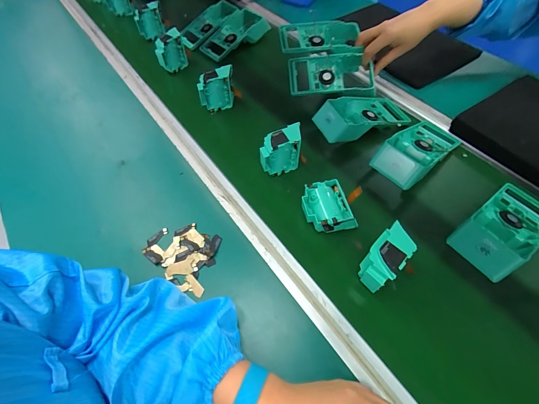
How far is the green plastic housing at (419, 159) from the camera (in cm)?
49.3
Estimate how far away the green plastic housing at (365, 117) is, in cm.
54.5
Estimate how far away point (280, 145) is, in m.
0.457
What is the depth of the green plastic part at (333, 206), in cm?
43.5
